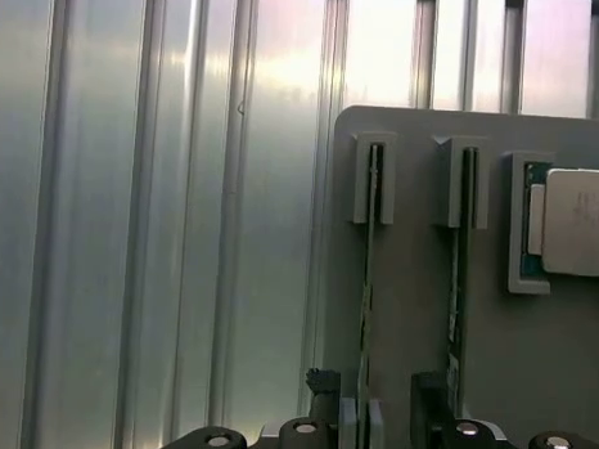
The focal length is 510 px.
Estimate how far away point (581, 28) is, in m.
0.228
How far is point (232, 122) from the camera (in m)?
0.222
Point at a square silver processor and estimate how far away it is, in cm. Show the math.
Location: (590, 209)
Endpoints: (588, 276), (592, 170)
Apparent span = √((592 - 588)² + (276 - 170)²) = 106 px
Real span ≈ 4.3 cm
Depth = focal length · real span / apparent span = 510 · 4.3 / 106 = 20.7 cm
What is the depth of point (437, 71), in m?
0.226
